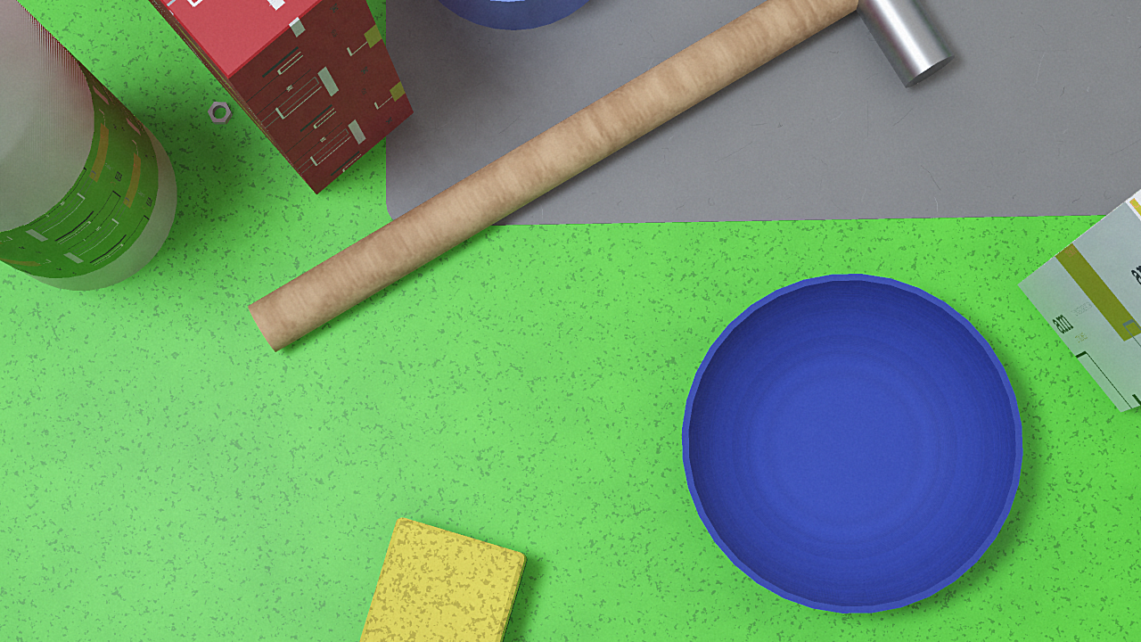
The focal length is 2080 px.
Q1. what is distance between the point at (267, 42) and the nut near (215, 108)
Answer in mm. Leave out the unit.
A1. 231

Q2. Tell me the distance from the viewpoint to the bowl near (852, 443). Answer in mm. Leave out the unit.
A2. 947

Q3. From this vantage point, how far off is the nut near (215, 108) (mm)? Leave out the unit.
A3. 975

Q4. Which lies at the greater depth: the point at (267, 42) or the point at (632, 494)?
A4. point at (632, 494)

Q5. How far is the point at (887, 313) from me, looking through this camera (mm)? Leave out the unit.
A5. 936

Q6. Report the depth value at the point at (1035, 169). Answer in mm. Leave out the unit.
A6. 964

